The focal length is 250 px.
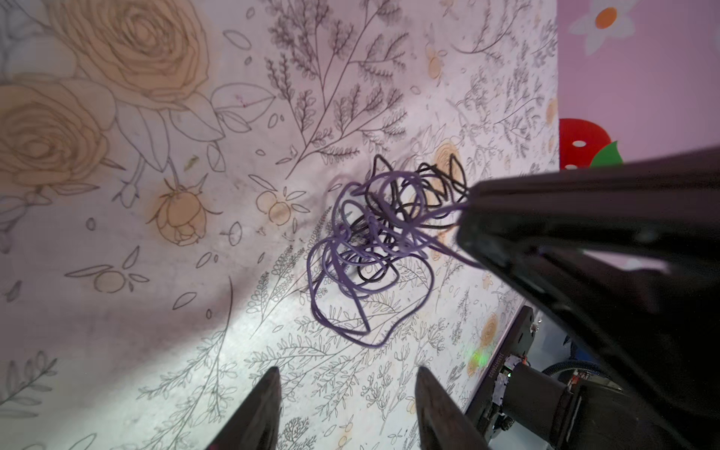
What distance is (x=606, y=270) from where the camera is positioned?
0.076 m

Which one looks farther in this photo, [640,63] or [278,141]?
[640,63]

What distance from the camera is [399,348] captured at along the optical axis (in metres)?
0.194

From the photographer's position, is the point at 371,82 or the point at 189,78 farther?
the point at 371,82

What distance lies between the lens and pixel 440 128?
18.2 cm

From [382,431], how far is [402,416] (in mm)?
24

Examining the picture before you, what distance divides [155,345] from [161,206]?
5.0 centimetres

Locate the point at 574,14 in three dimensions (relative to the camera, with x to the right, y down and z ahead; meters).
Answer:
(0.276, -0.253, 0.308)

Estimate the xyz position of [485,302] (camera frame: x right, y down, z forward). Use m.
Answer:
(0.151, 0.068, 0.276)

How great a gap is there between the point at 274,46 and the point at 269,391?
12.4 cm

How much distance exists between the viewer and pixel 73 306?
8.2 centimetres

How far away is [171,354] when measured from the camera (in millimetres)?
101

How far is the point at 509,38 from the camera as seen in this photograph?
0.221 metres

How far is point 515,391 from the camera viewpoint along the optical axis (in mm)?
295

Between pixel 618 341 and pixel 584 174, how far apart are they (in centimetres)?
4.0

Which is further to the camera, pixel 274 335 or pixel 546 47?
pixel 546 47

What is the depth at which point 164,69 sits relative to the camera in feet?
0.282
